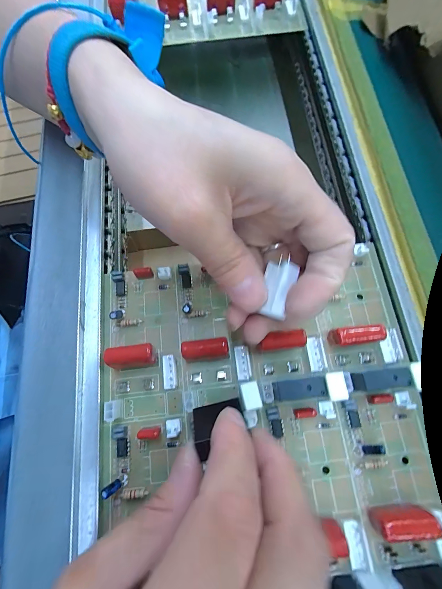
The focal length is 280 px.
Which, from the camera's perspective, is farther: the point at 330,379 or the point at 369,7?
the point at 369,7

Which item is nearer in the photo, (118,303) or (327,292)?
(327,292)

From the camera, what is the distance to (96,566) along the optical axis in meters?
0.09

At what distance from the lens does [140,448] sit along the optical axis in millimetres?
164

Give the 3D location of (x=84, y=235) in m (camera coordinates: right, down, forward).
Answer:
(-0.095, -0.041, 0.197)

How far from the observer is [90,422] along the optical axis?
0.16m

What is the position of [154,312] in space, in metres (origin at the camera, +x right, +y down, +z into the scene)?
(-0.044, 0.012, 0.187)

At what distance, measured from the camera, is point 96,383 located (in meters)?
0.17

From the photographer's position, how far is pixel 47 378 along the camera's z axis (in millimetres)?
165

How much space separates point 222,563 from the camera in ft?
0.23

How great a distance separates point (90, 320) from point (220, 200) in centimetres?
12.3

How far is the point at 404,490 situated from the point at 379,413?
0.04 meters

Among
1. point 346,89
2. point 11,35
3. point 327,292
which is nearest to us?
point 327,292

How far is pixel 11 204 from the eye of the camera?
49.0cm

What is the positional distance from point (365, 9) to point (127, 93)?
0.28 meters

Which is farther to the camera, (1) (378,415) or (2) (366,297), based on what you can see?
(2) (366,297)

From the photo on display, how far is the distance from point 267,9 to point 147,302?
311mm

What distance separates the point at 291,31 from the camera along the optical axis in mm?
271

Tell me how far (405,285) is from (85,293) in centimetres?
20.8

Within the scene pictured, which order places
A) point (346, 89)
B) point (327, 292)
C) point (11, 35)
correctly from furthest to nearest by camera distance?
point (346, 89)
point (11, 35)
point (327, 292)

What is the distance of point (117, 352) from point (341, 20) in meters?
0.33

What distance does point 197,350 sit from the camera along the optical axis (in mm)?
163

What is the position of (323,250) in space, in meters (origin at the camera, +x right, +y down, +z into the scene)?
(0.043, -0.018, 0.118)
